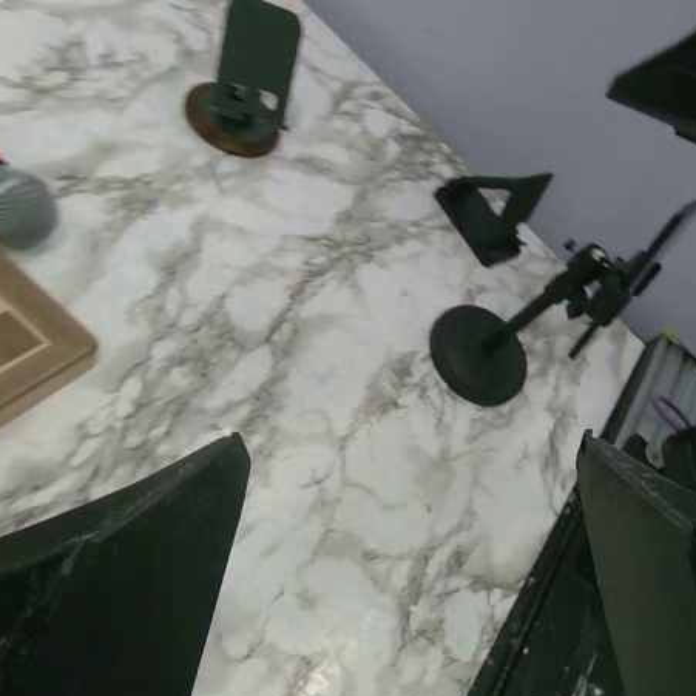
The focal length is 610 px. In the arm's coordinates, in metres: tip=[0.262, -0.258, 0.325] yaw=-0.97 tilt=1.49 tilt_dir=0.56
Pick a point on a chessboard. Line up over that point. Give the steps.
Chessboard: at (11, 346)
Spot straight below the gripper: (183, 656)
Error right in the picture ≈ -0.147 m
Error up in the picture ≈ 0.162 m
Picture right, in the arm's axes = (cos(yaw), sin(yaw)) = (cos(-0.97), sin(-0.97)) = (0.565, -0.825)
Picture up, in the arm's axes = (-sin(yaw), cos(yaw)) = (0.825, 0.565)
Move = error right × picture right + error up × picture up = -0.147 × (0.565, -0.825) + 0.162 × (0.825, 0.565) = (0.051, 0.213) m
New position = tip + move = (0.262, -0.258) + (0.051, 0.213) = (0.313, -0.045) m
Distance to move = √(0.051² + 0.213²) = 0.219 m
Lined up to begin with (within 0.02 m)? 0.219 ≥ 0.02, so no
